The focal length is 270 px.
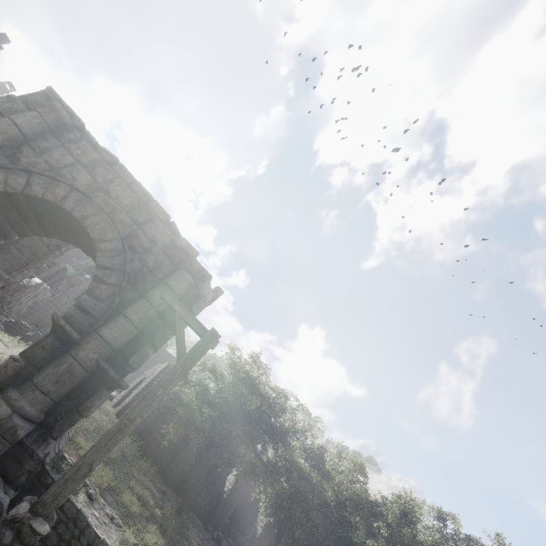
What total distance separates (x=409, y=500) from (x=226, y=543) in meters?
14.9

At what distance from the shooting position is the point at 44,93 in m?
7.64

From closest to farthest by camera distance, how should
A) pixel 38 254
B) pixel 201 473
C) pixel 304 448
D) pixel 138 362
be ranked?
pixel 138 362
pixel 38 254
pixel 304 448
pixel 201 473

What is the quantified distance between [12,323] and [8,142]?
11.6 m

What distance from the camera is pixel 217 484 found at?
864 inches

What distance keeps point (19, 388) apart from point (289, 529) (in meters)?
14.5

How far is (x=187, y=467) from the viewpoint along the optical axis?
68.0 ft

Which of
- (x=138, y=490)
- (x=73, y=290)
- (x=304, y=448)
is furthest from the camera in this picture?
(x=73, y=290)

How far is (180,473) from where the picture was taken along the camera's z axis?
20.4m

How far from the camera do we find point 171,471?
2009cm

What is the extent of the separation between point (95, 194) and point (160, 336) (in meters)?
4.25

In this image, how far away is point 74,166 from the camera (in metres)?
7.41

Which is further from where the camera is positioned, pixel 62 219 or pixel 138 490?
pixel 138 490

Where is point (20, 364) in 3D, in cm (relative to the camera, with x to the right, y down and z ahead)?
(-519, 189, 562)

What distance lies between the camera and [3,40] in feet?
146

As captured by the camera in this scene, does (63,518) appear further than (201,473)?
No

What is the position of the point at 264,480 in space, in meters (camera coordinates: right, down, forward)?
(-0.49, 11.28, 14.82)

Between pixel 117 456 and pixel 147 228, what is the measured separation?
12.2m

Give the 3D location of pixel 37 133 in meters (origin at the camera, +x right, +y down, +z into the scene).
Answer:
(-6.19, -3.66, 7.16)

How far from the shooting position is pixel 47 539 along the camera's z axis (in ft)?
17.1

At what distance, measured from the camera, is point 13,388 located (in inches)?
213

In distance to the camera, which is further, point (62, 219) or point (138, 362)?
point (62, 219)

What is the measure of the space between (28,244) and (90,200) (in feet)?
38.2
